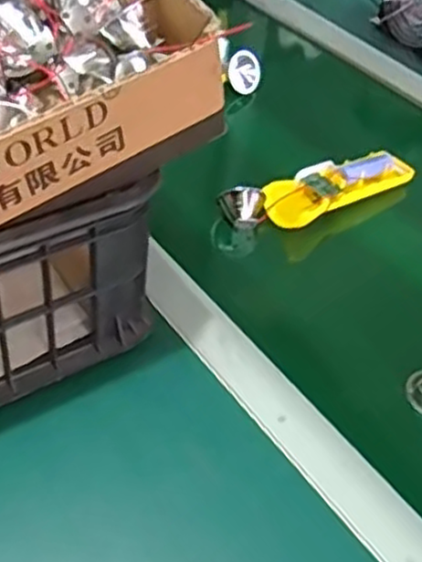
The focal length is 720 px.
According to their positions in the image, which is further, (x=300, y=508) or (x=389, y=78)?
(x=389, y=78)

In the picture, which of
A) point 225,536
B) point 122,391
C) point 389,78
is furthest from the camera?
point 389,78

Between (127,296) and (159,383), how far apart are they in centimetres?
6.6

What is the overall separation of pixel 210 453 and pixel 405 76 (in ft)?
1.899

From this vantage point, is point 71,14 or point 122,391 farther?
point 122,391

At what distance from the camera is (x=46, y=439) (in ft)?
1.496

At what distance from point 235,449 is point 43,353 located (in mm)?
147

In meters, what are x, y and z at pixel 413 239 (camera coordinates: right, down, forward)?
(0.267, -0.054, 0.958)

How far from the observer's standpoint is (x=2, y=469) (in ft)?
1.440

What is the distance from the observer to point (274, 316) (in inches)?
40.97

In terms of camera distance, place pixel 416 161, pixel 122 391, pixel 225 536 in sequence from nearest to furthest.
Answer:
1. pixel 225 536
2. pixel 122 391
3. pixel 416 161

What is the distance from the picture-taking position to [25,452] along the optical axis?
0.448 metres

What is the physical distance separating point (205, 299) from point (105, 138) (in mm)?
191

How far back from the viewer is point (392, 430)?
90.0cm

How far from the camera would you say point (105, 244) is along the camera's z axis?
434 mm

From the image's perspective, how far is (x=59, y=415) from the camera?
1.536ft

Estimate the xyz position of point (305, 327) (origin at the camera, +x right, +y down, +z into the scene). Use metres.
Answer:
(0.133, 0.066, 1.016)

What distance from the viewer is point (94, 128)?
38.0 centimetres

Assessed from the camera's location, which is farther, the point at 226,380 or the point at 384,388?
the point at 384,388

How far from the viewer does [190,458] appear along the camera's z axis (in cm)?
46.1

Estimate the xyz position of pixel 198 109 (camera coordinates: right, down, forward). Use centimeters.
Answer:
(-0.7, -10.0, 41.9)

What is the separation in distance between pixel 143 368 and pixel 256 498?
12.2cm

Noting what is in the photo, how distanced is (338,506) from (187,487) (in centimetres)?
9.4
